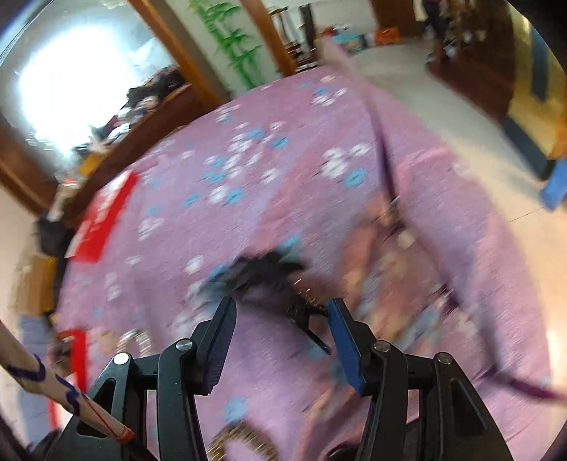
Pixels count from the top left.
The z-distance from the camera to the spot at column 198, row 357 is 6.4 centimeters.
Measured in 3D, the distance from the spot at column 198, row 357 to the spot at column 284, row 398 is 9.5 centimeters.
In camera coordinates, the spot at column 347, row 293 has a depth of 14.6 centimeters.
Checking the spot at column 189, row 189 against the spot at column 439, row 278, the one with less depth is the spot at column 439, row 278.
